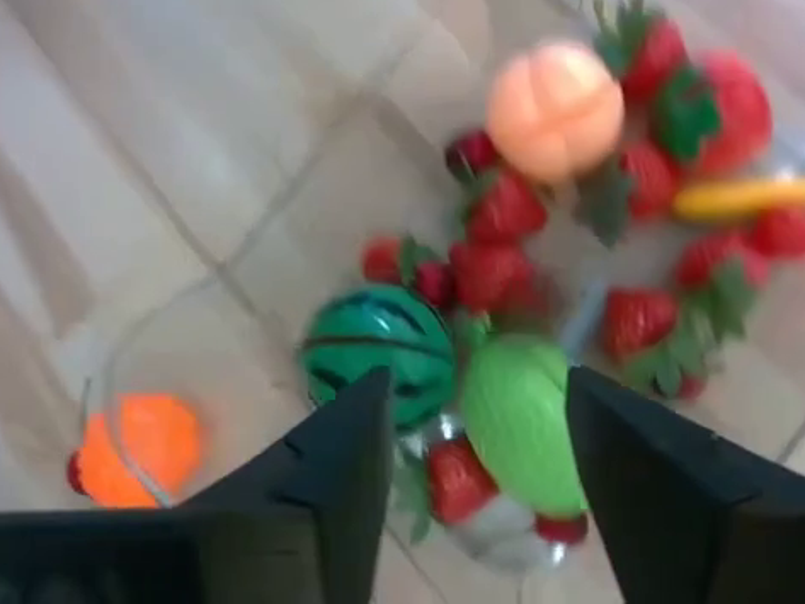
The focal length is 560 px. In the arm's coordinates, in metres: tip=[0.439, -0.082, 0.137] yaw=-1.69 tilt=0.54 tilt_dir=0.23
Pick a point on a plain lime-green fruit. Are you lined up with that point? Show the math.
Plain lime-green fruit: at (518, 368)
Where the gripper would land: (525, 384)
Error right in the picture: about -0.003 m
Error up in the picture: about 0.006 m
Picture right, in the arm's axes = (cos(yaw), sin(yaw)) = (cos(-1.69), sin(-1.69)) = (-0.119, -0.993)
Picture up, in the arm's axes = (-sin(yaw), cos(yaw)) = (0.993, -0.119)
Move = error right * picture right + error up * picture up = -0.003 * (-0.119, -0.993) + 0.006 * (0.993, -0.119) = (0.006, 0.002) m
Goal = tip + move = (0.439, -0.082) + (0.006, 0.002) = (0.445, -0.080) m
Length of the move = sqrt(0.006^2 + 0.002^2) = 0.006 m
Lined up (within 0.02 m)? 0.006 < 0.02, so yes
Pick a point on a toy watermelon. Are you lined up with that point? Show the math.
Toy watermelon: at (378, 329)
Where the gripper would land: (525, 384)
Error right in the picture: about -0.051 m
Error up in the picture: about 0.020 m
Picture right, in the arm's axes = (cos(yaw), sin(yaw)) = (cos(-1.69), sin(-1.69)) = (-0.119, -0.993)
Picture up, in the arm's axes = (-sin(yaw), cos(yaw)) = (0.993, -0.119)
Move = error right * picture right + error up * picture up = -0.051 * (-0.119, -0.993) + 0.020 * (0.993, -0.119) = (0.026, 0.048) m
Goal = tip + move = (0.439, -0.082) + (0.026, 0.048) = (0.465, -0.034) m
Length of the move = sqrt(0.026^2 + 0.048^2) = 0.055 m
Lined up (within 0.02 m)? 0.055 >= 0.02, so no
